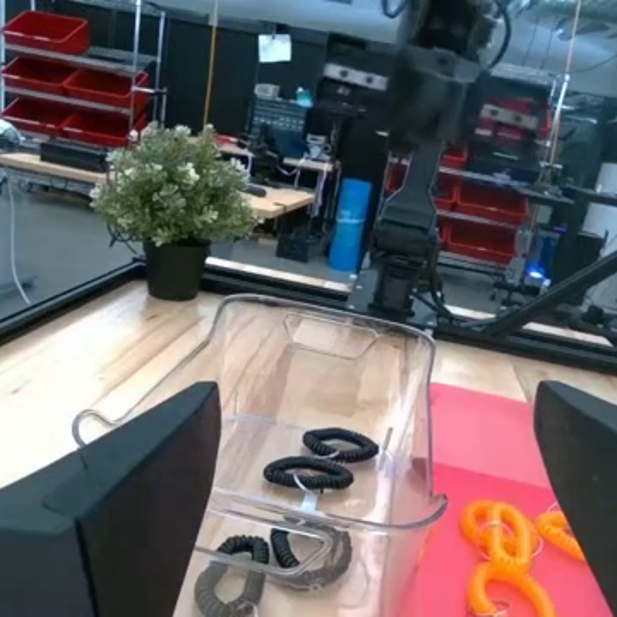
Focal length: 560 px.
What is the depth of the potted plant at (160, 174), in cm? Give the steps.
True size ≈ 17.1 cm
Edges: (134, 134), (208, 249)
Size in pixels = sqrt((208 - 134)^2 + (249 - 134)^2) = 137 px
Distance = focal length * true size / size in pixels = 560 * 17.1 / 137 = 69.9 cm
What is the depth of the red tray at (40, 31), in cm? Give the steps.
True size ≈ 59.7 cm
Edges: (8, 25), (89, 39)
Size in pixels = sqrt((89 - 8)^2 + (39 - 25)^2) = 82 px
Distance = focal length * true size / size in pixels = 560 * 59.7 / 82 = 407.7 cm
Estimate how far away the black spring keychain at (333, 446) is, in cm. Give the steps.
True size ≈ 6.0 cm
Edges: (305, 446), (377, 446)
Size in pixels = 377 - 305 = 72 px
Distance = focal length * true size / size in pixels = 560 * 6.0 / 72 = 46.7 cm
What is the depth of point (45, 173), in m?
2.233
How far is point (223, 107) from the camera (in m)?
4.263
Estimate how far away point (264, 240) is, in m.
3.215
